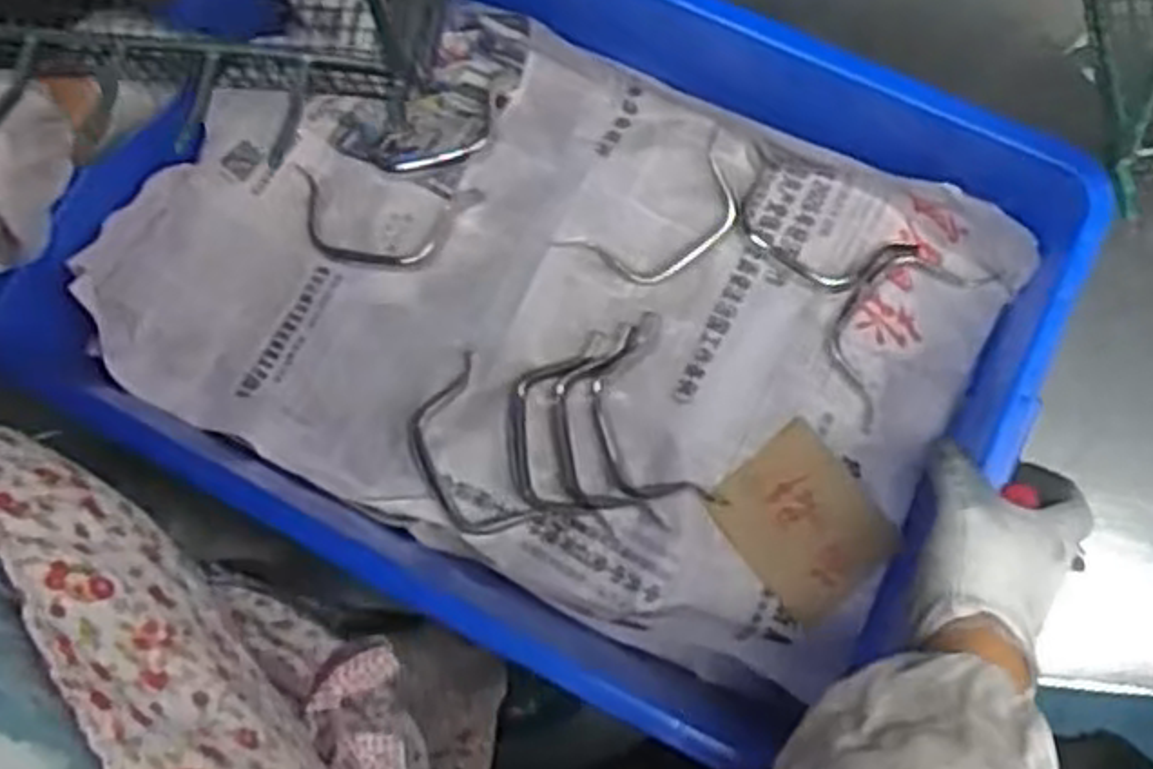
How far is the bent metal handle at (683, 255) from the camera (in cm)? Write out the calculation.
Edges: (553, 246), (716, 135)
True span ≈ 12.7 cm
Apparent span = √((716 − 553)² + (246 − 135)²) = 197 px
Focal length ≈ 1180 px
Depth = focal length × true span ÷ apparent span = 1180 × 12.7 ÷ 197 = 76.1 cm
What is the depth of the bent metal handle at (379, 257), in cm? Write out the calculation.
Edges: (306, 214), (443, 243)
True span ≈ 9.2 cm
Apparent span = √((443 − 306)² + (243 − 214)²) = 140 px
Depth = focal length × true span ÷ apparent span = 1180 × 9.2 ÷ 140 = 77.5 cm
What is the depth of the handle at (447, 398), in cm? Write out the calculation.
Edges: (464, 354), (529, 520)
True span ≈ 10.9 cm
Apparent span = √((529 − 464)² + (520 − 354)²) = 178 px
Depth = focal length × true span ÷ apparent span = 1180 × 10.9 ÷ 178 = 72.3 cm
